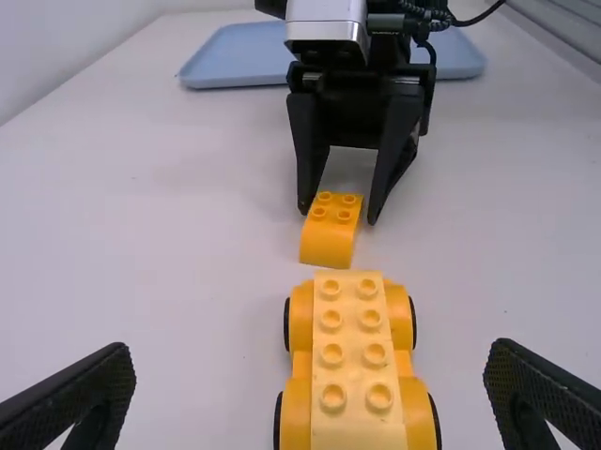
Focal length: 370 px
Seen from the hand camera, aiming at the dark wheel at pixel 278,402 calls for a shift down.
Taken left-right from the claw, the yellow studded block at pixel 329,234 is located 0.5 inches to the right.
The lateral offset of the dark wheel at pixel 278,402 from the gripper fingertips is 0.5 inches to the left.
